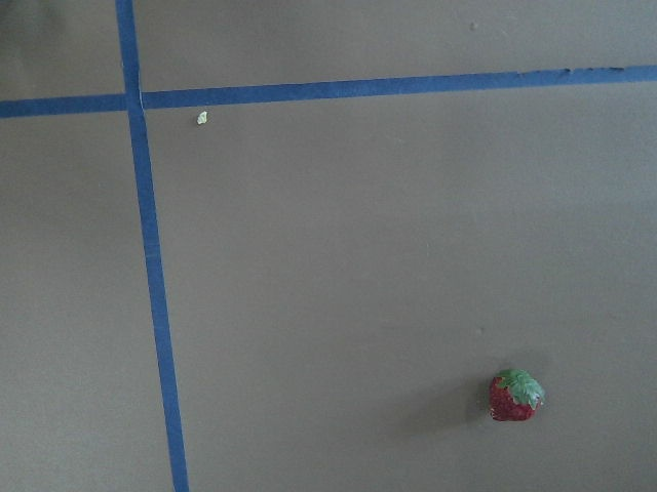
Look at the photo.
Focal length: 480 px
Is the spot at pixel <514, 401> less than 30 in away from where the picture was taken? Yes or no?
Yes
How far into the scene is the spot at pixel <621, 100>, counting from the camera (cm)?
30.0 cm
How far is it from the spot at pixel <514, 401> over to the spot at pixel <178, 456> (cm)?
21.9 cm
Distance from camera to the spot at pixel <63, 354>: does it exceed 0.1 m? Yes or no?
Yes
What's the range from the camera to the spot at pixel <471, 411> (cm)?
32.3 cm
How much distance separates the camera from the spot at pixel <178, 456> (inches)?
12.3 in
